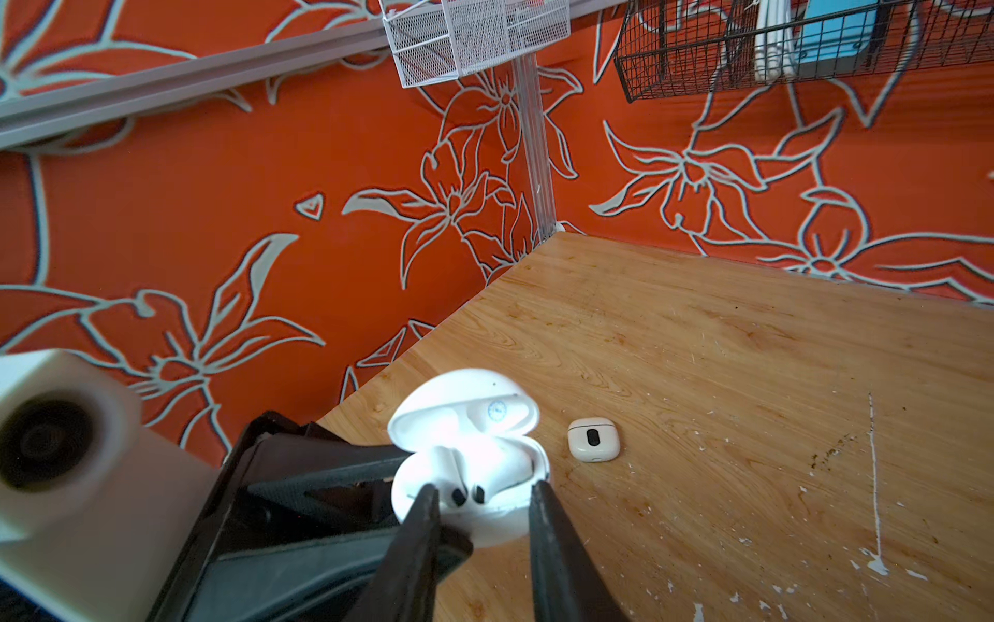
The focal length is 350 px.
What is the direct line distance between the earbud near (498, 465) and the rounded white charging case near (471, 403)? 1.8 cm.
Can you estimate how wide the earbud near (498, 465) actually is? 1.8 cm.
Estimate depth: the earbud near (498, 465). 9.9 cm.
